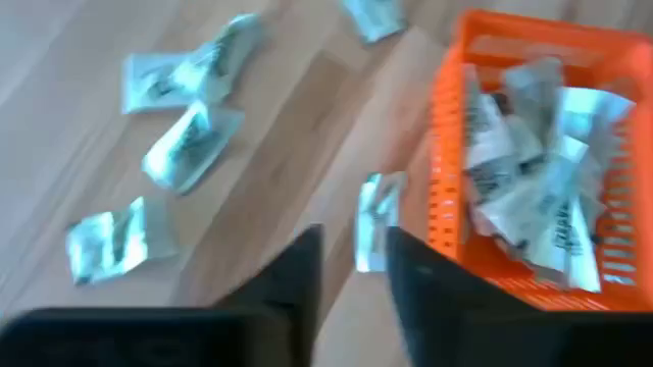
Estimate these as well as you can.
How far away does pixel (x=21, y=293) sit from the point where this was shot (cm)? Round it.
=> 18 cm.
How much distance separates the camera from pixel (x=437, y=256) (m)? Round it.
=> I'd say 0.08 m.
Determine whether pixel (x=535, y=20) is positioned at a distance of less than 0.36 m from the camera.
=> Yep.
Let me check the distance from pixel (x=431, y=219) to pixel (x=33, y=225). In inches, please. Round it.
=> Somewhere around 9 in.
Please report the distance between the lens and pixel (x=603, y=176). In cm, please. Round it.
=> The depth is 18 cm.
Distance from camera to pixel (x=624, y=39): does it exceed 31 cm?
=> Nope.
